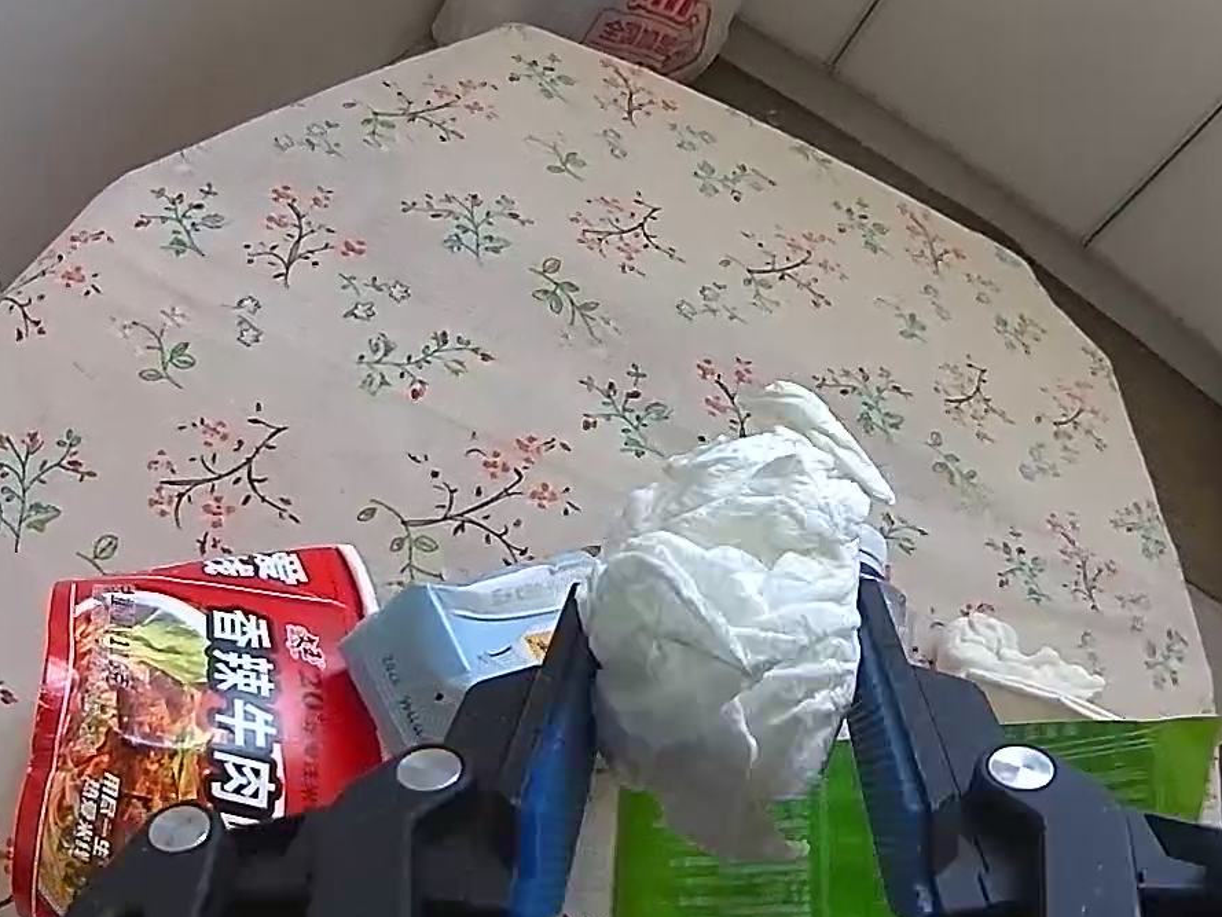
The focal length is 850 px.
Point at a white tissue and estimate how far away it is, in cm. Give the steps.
Pixel: (722, 594)
Endpoints: (601, 563), (858, 657)
Size in pixels = √((858 − 601)² + (657 − 563)²) = 274 px
Actual size ≈ 3.3 cm
Depth = focal length × actual size ÷ size in pixels = 850 × 3.3 ÷ 274 = 10.2 cm
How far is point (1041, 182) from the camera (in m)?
0.995
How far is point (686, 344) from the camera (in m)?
0.371
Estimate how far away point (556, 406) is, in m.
0.324
